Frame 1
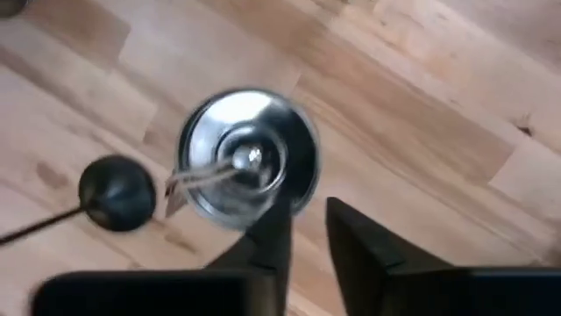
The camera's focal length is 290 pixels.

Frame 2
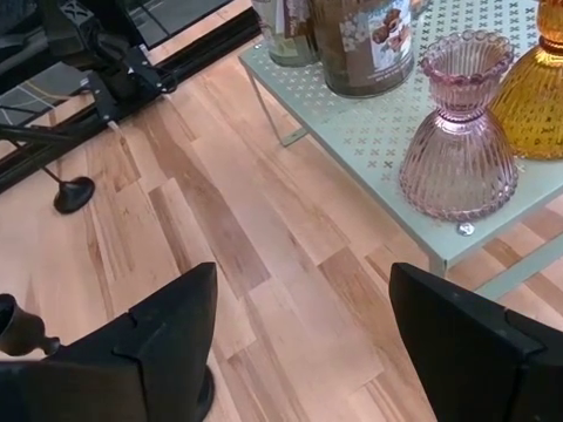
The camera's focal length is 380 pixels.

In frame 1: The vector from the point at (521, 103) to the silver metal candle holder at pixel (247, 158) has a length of 21.0 centimetres.
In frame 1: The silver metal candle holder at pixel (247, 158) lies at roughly 15.5 centimetres from the camera.
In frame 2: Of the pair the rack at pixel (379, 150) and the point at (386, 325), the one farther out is the point at (386, 325).
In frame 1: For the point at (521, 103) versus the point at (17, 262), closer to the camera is the point at (521, 103).
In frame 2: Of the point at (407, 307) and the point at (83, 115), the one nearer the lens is the point at (407, 307).
